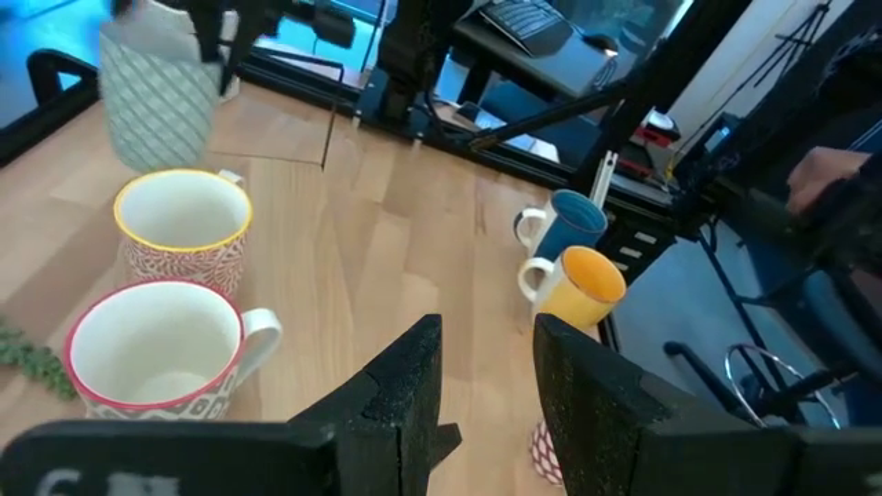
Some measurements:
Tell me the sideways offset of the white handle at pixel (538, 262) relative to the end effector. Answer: right 102 mm
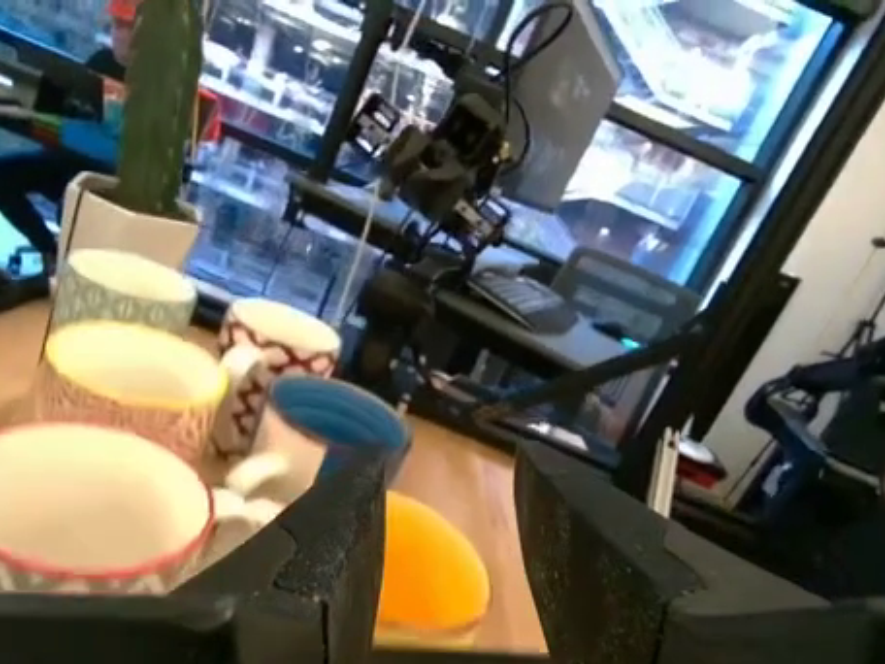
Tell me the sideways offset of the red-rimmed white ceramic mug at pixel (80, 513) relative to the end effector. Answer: left 132 mm
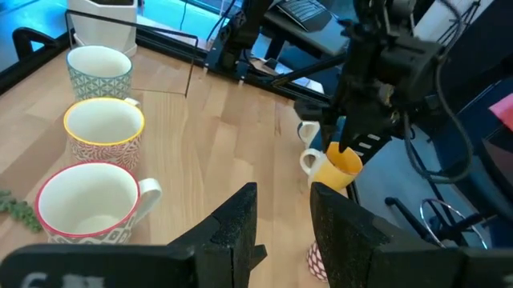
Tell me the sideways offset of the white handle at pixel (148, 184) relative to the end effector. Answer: left 136 mm
